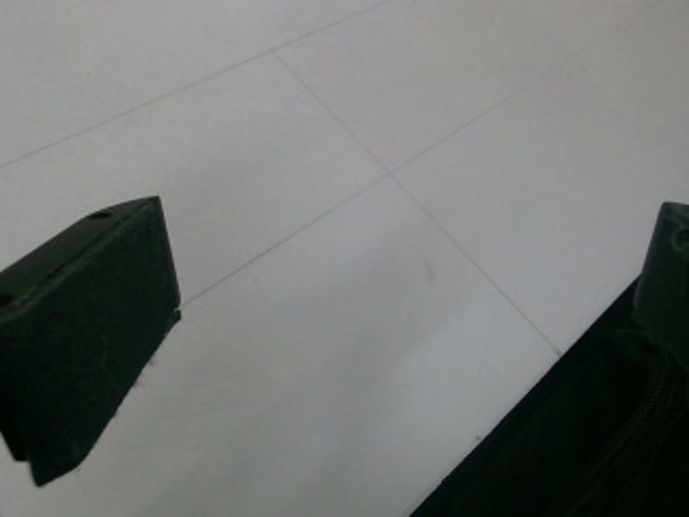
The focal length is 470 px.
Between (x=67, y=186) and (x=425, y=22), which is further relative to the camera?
(x=425, y=22)

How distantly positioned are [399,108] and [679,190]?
151 millimetres

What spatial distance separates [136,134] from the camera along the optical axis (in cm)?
20.9

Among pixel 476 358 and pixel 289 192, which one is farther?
pixel 289 192

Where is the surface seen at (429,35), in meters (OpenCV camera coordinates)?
(0.048, -0.125, 0.258)

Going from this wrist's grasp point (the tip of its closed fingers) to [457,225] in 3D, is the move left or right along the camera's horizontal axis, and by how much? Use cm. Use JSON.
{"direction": "right", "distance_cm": 3.9}

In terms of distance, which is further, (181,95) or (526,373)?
(181,95)

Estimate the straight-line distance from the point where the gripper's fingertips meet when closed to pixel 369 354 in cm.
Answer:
7.9

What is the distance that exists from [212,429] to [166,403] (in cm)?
1.8

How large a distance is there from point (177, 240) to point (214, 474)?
88 millimetres

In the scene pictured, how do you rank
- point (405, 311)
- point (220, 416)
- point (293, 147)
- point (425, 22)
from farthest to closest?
point (425, 22)
point (293, 147)
point (405, 311)
point (220, 416)

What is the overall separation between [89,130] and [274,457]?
157 mm

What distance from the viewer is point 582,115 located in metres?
0.245

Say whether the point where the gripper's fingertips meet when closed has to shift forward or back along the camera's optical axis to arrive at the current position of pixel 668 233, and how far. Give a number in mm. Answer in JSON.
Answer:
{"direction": "back", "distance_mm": 32}

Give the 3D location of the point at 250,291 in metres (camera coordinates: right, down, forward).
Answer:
(-0.035, 0.013, 0.182)

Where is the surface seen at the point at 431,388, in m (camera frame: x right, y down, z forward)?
(0.033, 0.048, 0.172)

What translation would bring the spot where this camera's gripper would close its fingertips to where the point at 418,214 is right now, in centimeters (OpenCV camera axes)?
(2.1, -1.5, 9.8)

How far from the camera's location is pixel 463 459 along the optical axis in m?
0.163

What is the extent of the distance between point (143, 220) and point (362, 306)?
0.114m

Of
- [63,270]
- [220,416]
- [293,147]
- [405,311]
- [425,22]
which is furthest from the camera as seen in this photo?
[425,22]

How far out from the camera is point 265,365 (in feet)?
0.557

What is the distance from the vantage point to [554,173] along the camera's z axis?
8.84 inches

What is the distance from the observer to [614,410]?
0.619 ft

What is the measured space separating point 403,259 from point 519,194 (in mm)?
69

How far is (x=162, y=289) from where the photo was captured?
8.6cm

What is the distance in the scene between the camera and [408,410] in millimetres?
168

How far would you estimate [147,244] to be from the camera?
0.266 ft
